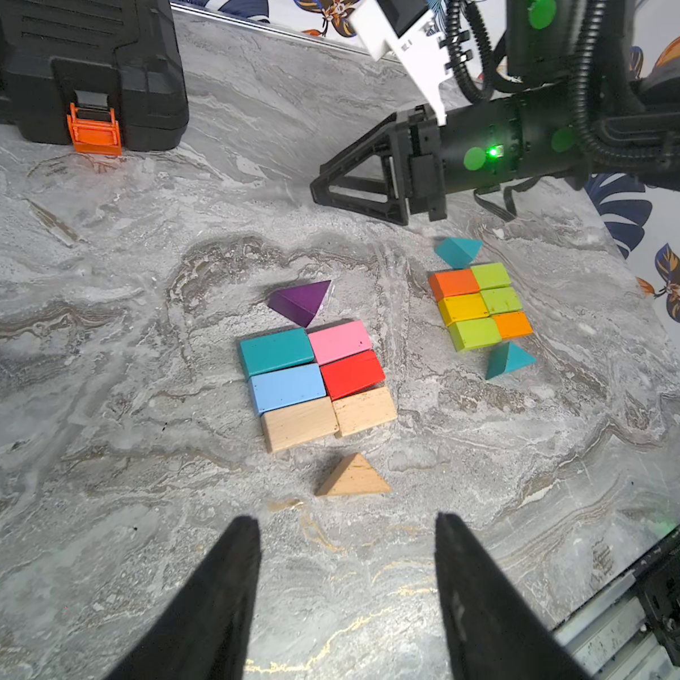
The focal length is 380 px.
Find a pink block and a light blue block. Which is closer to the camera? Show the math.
Pink block: at (340, 341), depth ≈ 35.4 cm
Light blue block: at (295, 386), depth ≈ 31.9 cm
Compare the depths: 31.9 < 35.4
Closer: light blue block
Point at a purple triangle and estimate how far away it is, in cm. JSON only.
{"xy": [298, 301], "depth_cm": 35.6}
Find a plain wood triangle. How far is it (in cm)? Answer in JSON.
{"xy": [352, 480], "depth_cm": 30.7}
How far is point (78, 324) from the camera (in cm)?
28.5
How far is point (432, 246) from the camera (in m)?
0.475
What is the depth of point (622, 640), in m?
0.362
